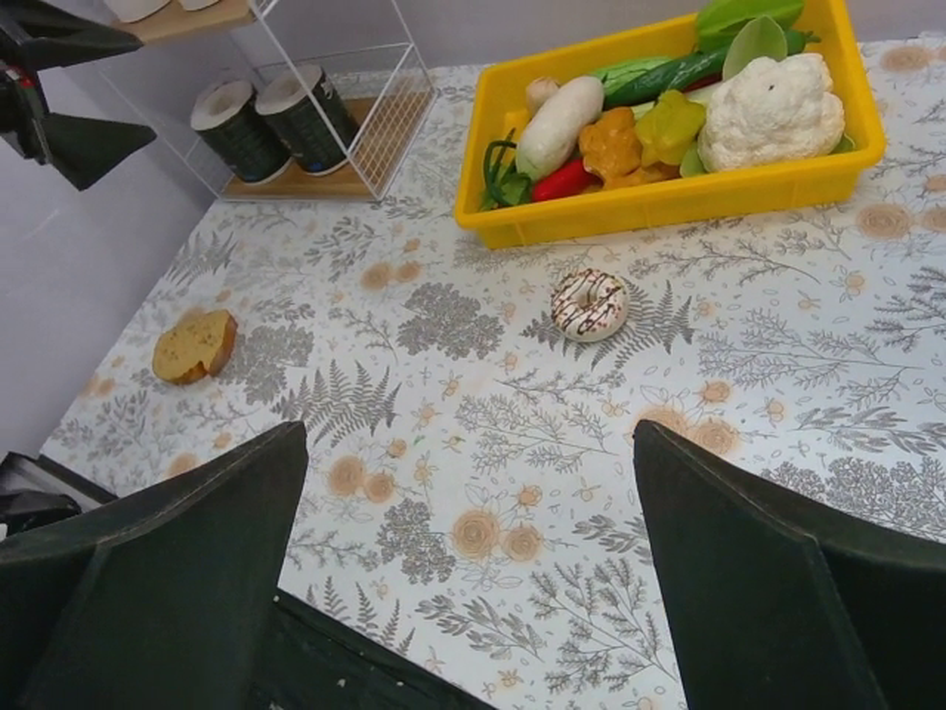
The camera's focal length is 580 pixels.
Someone wants to drag the bread slice to the white donut. Do they drag it right or left in the picture?
1) right 2) left
1
Is the measured width of the white donut above 3cm?
1) No 2) Yes
2
